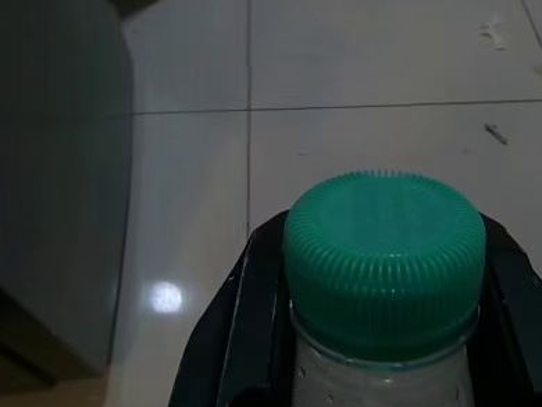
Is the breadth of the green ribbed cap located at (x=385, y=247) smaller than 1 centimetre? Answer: No
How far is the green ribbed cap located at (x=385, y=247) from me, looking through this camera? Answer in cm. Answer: Roughly 6.5 centimetres.
